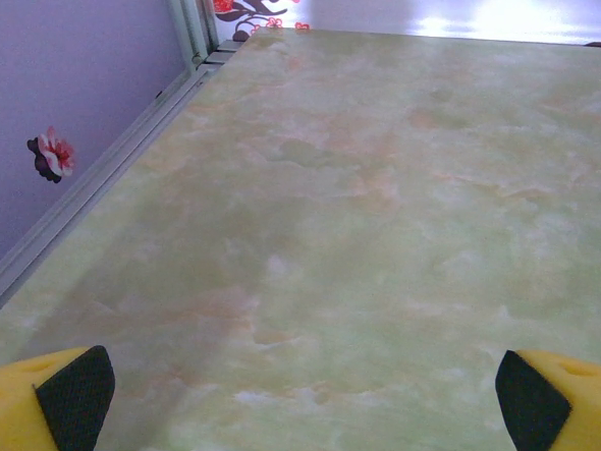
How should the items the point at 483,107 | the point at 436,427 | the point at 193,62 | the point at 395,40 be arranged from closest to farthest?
the point at 436,427 → the point at 483,107 → the point at 395,40 → the point at 193,62

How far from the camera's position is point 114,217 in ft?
0.824

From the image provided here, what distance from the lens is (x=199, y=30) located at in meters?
0.447

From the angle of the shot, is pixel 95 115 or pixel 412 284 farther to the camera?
pixel 95 115

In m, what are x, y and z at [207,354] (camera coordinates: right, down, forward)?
(-0.043, 0.060, 0.186)

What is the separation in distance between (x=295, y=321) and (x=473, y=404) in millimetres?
84

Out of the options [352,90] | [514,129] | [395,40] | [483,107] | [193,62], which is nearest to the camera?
[514,129]

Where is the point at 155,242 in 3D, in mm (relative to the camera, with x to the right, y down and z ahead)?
(-85, 10, 235)

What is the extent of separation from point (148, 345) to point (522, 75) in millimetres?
353

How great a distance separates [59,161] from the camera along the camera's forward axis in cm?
32.6

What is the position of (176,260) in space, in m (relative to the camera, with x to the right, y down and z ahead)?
(-0.069, 0.019, 0.225)

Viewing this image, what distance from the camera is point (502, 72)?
0.344 metres

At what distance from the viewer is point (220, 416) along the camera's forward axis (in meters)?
0.167

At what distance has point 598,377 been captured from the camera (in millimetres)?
74

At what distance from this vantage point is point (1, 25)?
10.42 inches

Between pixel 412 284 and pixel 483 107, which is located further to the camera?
pixel 483 107

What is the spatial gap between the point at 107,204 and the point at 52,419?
0.206 metres

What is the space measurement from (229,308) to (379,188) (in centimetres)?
12.0

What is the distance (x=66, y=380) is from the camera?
0.081 meters

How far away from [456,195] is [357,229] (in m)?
0.068

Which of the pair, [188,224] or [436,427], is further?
[188,224]

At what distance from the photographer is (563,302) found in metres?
0.192

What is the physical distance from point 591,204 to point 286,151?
0.193m
